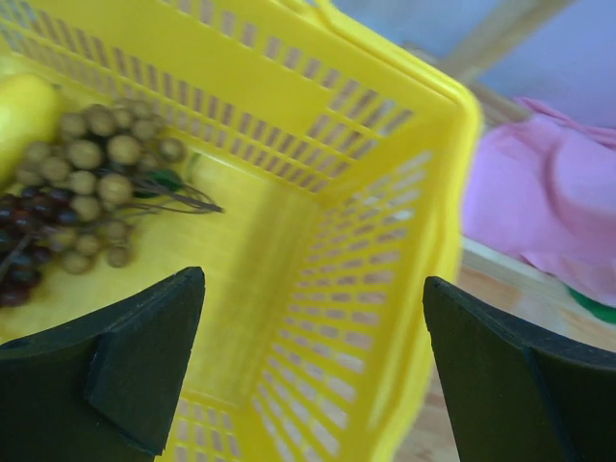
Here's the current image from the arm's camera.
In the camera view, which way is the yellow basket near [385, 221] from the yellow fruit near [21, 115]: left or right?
Right.
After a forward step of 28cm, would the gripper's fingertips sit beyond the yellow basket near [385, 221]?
Yep.
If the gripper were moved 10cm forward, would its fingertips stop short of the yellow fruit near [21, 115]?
Yep.
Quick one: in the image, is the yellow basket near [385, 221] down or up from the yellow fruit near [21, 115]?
Down.
